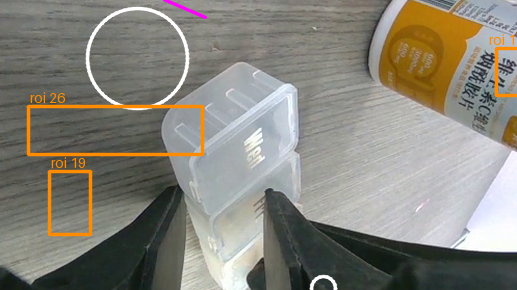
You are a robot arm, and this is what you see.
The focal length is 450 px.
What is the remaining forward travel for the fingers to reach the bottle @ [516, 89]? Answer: 0.029 m.
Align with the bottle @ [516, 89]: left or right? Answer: Right.
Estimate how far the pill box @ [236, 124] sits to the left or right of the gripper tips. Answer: 0.005 m to the right.
